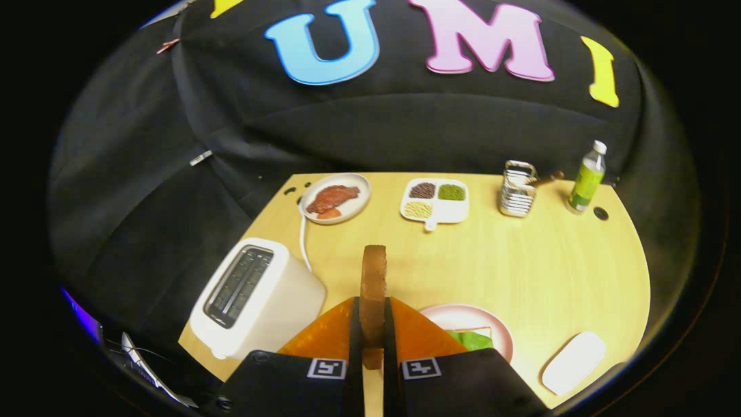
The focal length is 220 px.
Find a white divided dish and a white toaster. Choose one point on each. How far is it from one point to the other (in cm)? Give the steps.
White divided dish: at (449, 209), depth ≈ 48.8 cm
White toaster: at (258, 304), depth ≈ 22.4 cm
Offset across the image ≈ 33.9 cm
Depth offset = 48.8 − 22.4 = 26.4 cm
Distance = √(offset across the image² + depth offset²) = √(33.9² + 26.4²) = 43.0 cm
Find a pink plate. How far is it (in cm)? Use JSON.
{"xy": [455, 316], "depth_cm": 30.6}
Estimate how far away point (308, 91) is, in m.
0.55
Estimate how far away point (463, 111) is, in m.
0.50
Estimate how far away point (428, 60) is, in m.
0.41
